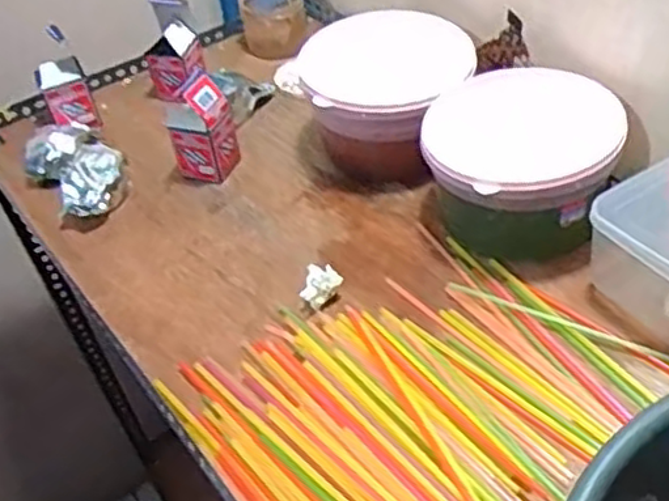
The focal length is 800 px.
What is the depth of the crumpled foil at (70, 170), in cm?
91.4
